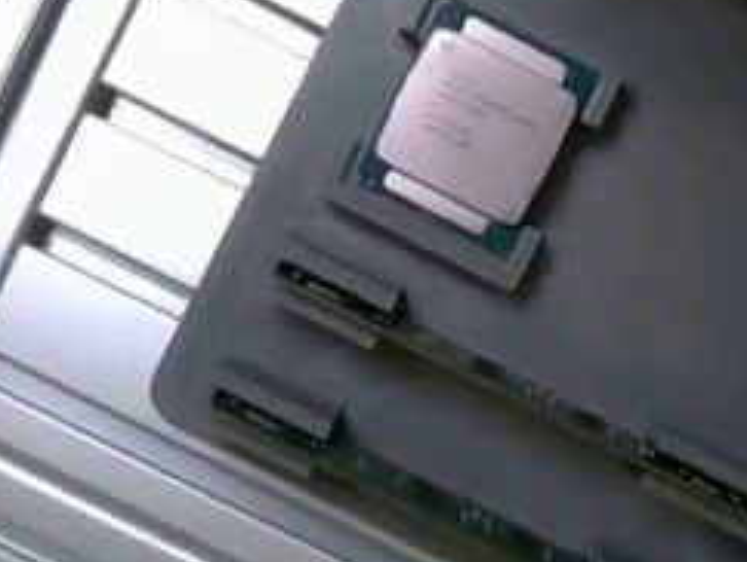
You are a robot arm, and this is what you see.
**Judging by the image, how wide do you think the processor chip at x=479, y=121 is?
Options: 1.2 centimetres | 4.2 centimetres | 2.3 centimetres**
4.2 centimetres

